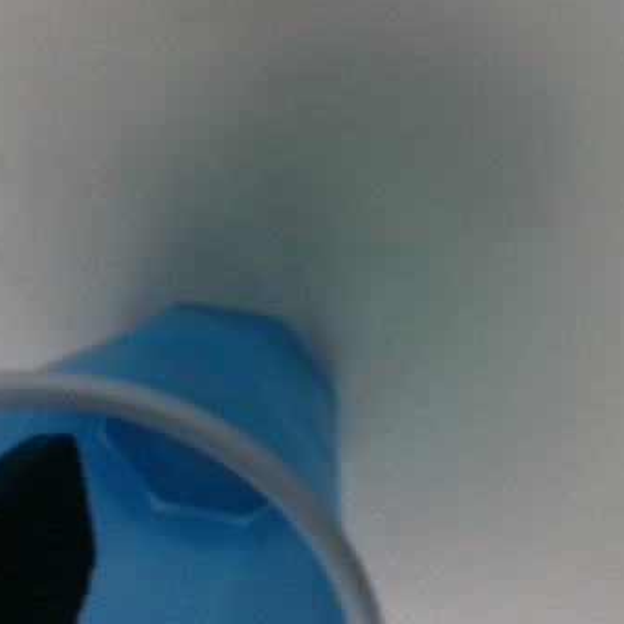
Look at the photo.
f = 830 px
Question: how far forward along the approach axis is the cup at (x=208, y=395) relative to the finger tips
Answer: 3.1cm ahead.

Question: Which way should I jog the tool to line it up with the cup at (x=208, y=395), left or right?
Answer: Left, that's it.

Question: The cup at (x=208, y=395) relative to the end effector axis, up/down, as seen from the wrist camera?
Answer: Estimate: 0.4cm up.

